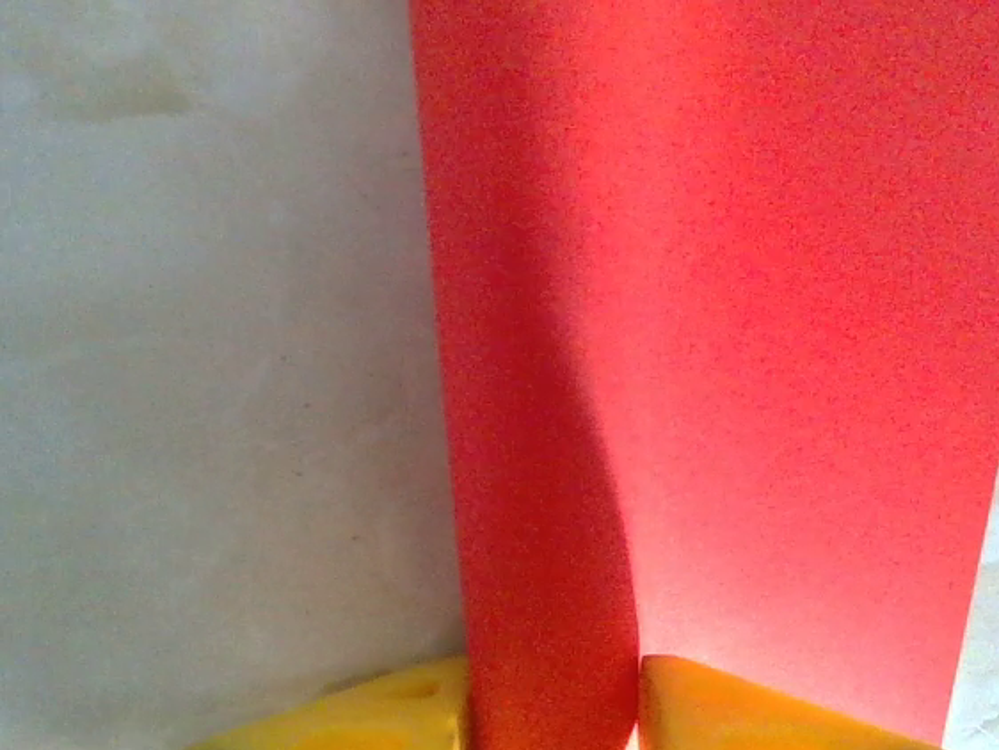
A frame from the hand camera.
Query: What is the distance between the camera and the paper at [543, 589] (m)? Round it. Return JSON.
Result: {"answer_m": 0.08}
Query: The gripper should point straight at the paper at [543, 589]. How far must it move in each in-plane direction (m)? Round it. Return JSON. Use signs: + is right and down.
Result: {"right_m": 0.00, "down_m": -0.02}
